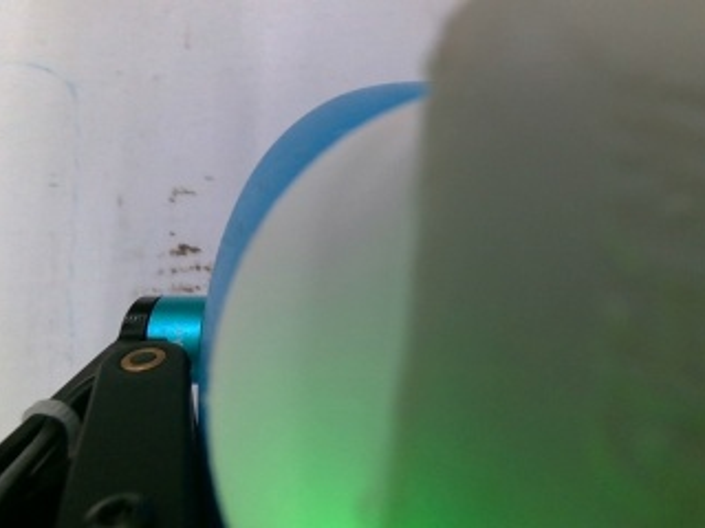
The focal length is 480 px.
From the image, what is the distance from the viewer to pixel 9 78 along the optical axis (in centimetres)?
28.2

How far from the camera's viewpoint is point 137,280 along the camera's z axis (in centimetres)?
26.8

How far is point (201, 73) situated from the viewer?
0.29 m

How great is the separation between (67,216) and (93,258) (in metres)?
0.03

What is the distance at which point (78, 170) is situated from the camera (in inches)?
10.84

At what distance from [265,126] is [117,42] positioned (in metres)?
0.10

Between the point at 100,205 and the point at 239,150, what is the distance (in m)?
0.09

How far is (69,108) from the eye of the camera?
0.921 ft

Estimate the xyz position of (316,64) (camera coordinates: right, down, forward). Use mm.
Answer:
(-22, -121, 291)

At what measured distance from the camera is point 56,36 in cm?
28.8

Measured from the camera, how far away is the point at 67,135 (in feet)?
0.91

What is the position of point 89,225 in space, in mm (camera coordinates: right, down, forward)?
(-149, -22, 271)

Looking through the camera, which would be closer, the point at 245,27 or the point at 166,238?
the point at 166,238

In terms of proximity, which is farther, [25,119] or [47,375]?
[25,119]

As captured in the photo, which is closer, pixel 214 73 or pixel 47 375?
pixel 47 375

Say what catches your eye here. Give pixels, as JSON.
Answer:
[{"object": "white cap", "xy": [617, 265]}]

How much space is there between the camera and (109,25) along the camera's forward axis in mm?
290
